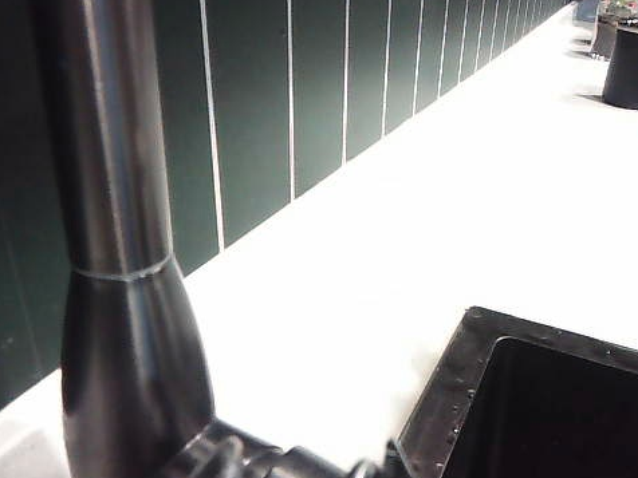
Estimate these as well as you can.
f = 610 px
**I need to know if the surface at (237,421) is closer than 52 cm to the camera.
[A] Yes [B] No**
[A]

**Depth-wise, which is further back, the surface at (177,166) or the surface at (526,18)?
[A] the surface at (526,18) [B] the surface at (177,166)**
[A]

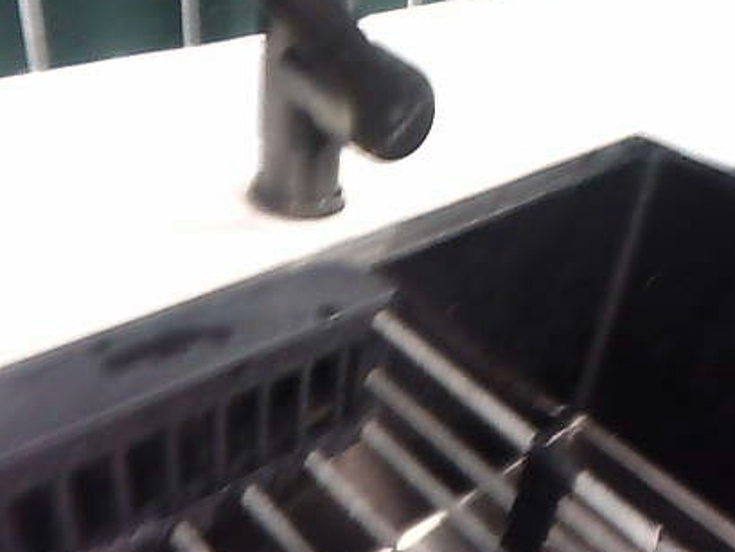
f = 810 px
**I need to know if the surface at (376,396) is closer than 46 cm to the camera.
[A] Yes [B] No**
[A]

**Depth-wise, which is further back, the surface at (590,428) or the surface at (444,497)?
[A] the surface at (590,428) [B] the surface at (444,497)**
[A]

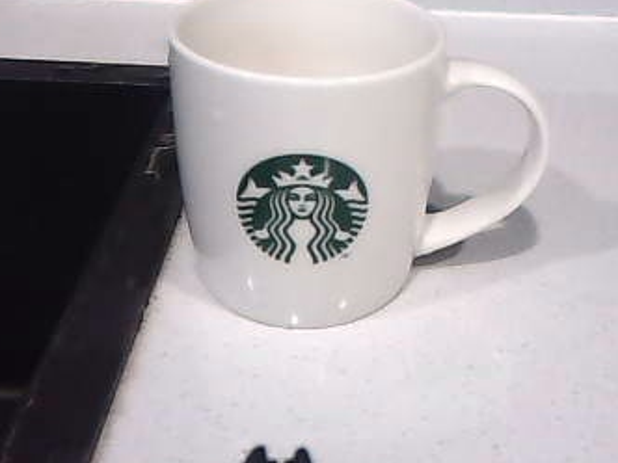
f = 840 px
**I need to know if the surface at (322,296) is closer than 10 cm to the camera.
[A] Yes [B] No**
[B]

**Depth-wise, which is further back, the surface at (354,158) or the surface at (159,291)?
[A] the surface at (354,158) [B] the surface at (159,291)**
[B]

